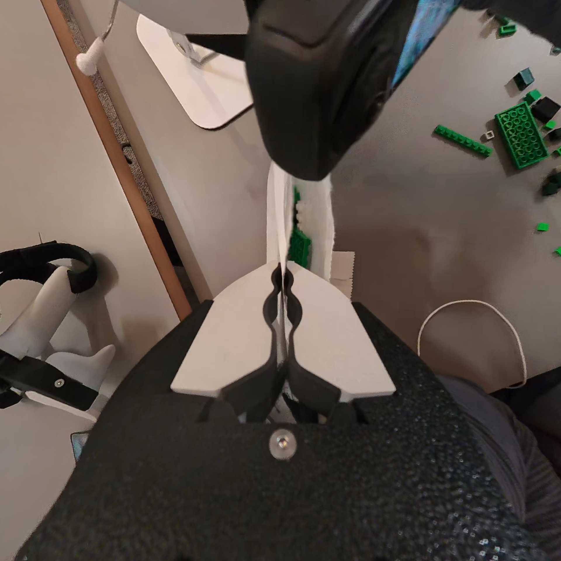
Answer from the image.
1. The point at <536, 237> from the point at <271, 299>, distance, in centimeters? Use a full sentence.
The direct distance between the point at <536, 237> and the point at <271, 299> works out to 33.0cm.
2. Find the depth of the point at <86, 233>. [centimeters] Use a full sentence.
The estimated depth of the point at <86, 233> from the camera is 24.1cm.
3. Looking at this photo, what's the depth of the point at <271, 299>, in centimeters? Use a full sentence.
The point at <271, 299> sits 9.8cm from the camera.
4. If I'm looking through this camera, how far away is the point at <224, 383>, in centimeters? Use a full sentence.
In this image, the depth of the point at <224, 383> is roughly 6.5cm.
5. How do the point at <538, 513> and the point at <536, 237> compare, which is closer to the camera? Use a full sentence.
Measured from the camera, the closer of the point at <538, 513> and the point at <536, 237> is the point at <538, 513>.
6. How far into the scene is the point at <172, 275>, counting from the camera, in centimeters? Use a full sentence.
From where the picture was taken, the point at <172, 275> is about 25.8cm away.
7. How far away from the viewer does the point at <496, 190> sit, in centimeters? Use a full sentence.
The point at <496, 190> is at a depth of 26.0cm.
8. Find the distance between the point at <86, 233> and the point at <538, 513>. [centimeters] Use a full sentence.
Taking depth into account, the point at <86, 233> and the point at <538, 513> are 45.2cm apart.
